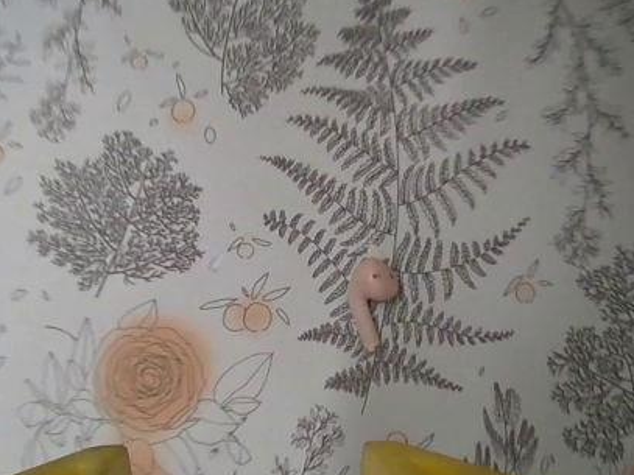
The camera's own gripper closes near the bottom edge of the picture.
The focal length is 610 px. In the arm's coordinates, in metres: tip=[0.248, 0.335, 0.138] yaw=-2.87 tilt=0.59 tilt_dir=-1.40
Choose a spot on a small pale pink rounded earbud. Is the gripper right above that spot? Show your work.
Small pale pink rounded earbud: at (371, 281)
Where the gripper would land: (219, 392)
Error right in the picture ~ 0.053 m
Error up in the picture ~ 0.037 m
Picture right, in the arm's axes = (cos(yaw), sin(yaw)) = (cos(-2.87), sin(-2.87)) = (-0.963, -0.268)
Picture up, in the arm's axes = (-sin(yaw), cos(yaw)) = (0.268, -0.963)
Move = error right * picture right + error up * picture up = 0.053 * (-0.963, -0.268) + 0.037 * (0.268, -0.963) = (-0.041, -0.050) m
Goal = tip + move = (0.248, 0.335) + (-0.041, -0.050) = (0.207, 0.285) m
Length of the move = sqrt((-0.041)**2 + (-0.050)**2) = 0.065 m
Lined up (within 0.02 m)? 0.065 >= 0.02, so no
